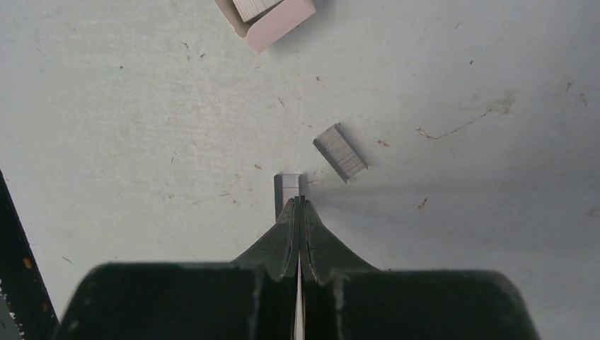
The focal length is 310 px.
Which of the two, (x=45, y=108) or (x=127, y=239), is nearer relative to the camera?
(x=45, y=108)

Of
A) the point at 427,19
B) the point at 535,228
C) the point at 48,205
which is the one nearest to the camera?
the point at 427,19

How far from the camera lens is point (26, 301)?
0.234 meters

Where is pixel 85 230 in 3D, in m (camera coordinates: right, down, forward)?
(-0.136, 0.038, 0.190)

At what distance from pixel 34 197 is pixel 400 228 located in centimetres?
21.8

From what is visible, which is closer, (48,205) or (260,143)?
(260,143)

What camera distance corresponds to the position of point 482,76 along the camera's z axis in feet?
0.412

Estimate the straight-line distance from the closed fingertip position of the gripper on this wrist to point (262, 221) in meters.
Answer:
0.030

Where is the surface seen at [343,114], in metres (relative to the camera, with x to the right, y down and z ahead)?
(0.019, -0.025, 0.140)

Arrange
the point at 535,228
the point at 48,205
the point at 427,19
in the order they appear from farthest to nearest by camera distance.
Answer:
the point at 48,205 → the point at 535,228 → the point at 427,19

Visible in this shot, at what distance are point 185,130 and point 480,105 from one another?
138mm

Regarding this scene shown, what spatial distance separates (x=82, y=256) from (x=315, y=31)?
20.3 cm

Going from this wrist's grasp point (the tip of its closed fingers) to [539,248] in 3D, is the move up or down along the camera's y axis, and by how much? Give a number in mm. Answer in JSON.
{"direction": "down", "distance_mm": 23}

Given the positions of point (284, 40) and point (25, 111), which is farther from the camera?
point (25, 111)

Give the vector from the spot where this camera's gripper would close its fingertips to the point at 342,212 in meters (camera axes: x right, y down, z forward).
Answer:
(0.022, 0.005, 0.010)

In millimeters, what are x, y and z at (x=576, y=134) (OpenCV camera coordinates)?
(117, -15, 129)

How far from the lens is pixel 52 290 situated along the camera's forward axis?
21.7 cm

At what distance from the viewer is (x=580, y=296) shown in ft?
0.521

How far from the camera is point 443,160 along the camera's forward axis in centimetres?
14.1

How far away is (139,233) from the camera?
0.185 m

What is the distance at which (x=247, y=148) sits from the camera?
153 mm

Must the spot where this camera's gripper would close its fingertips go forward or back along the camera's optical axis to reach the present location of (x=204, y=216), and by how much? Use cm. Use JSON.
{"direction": "forward", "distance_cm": 2.3}

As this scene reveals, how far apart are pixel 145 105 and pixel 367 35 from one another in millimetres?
111

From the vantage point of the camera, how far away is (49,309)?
23.8cm

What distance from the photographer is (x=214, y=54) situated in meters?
0.138

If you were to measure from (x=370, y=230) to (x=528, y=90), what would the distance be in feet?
0.309

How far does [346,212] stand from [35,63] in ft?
0.572
